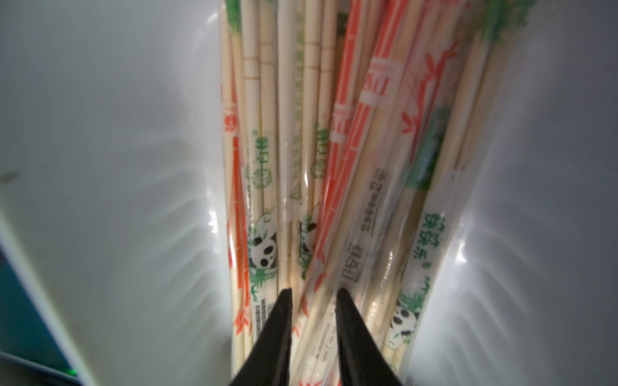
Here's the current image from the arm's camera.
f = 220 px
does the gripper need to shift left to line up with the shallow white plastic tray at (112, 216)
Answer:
Yes
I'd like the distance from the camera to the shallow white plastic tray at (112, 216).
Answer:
75 millimetres
